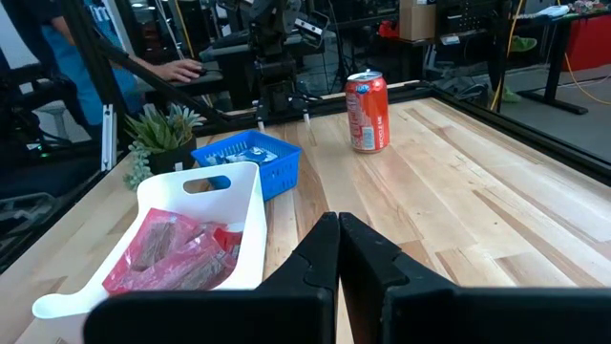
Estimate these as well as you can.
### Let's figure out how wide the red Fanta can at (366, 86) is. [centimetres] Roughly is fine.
6 centimetres.

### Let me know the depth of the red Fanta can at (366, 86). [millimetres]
469 millimetres.

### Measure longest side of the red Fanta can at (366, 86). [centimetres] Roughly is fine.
13 centimetres.

